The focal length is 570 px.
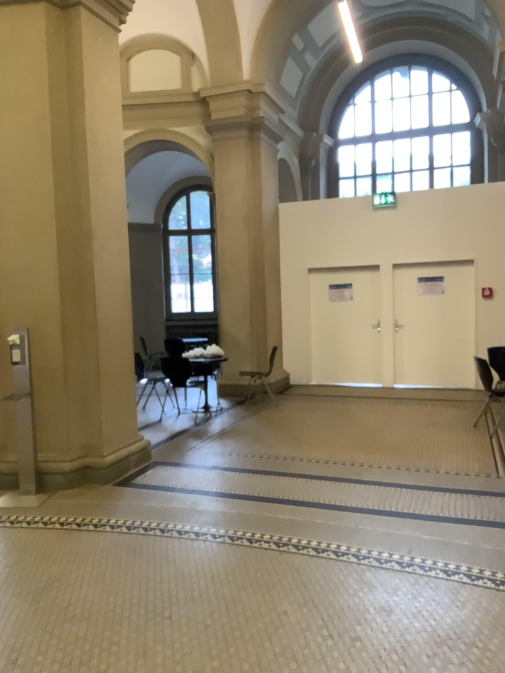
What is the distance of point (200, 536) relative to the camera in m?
3.63

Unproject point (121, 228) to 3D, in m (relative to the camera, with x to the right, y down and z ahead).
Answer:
(-1.16, -0.93, 4.96)

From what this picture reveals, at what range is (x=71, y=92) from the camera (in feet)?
15.3

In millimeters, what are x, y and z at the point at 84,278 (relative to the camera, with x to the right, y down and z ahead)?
(-1433, -473, 4785)

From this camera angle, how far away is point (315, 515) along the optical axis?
393 centimetres

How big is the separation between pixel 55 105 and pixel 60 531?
130 inches

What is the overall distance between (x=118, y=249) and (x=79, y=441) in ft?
5.53

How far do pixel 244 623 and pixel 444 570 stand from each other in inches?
46.0

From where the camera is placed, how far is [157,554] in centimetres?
338

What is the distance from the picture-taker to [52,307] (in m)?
4.62

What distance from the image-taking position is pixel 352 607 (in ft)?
9.04

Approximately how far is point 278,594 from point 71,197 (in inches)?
137

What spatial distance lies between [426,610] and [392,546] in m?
0.68

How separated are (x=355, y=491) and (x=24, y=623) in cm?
251

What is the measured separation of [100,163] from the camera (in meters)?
4.86

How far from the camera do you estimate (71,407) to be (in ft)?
15.6

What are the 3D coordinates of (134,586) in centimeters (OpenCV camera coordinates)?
(-64, 134, 301)

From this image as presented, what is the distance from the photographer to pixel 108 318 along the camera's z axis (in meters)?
4.89
